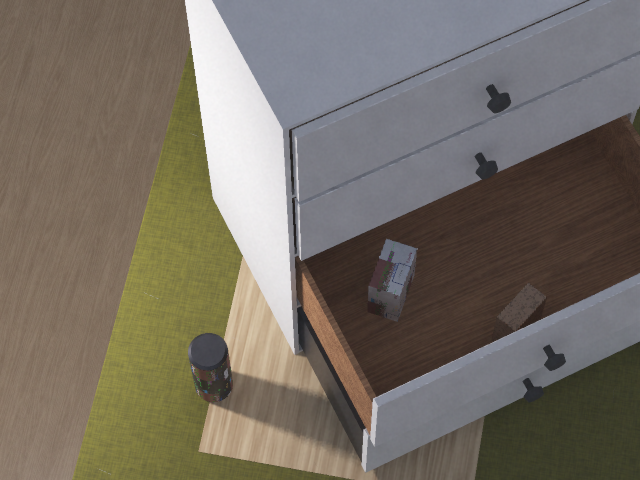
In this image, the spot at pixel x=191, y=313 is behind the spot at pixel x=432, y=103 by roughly 1.8ft.
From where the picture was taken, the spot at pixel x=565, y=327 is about 6.9ft away.
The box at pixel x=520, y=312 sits 7.0ft from the camera.
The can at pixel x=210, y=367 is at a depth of 7.4ft.
